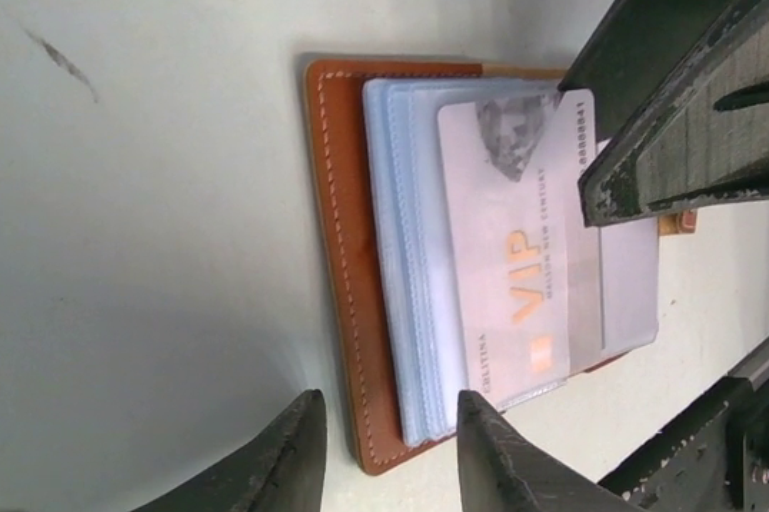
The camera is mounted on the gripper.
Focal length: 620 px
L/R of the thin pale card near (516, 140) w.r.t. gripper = Right
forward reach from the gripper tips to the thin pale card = 2.7 inches
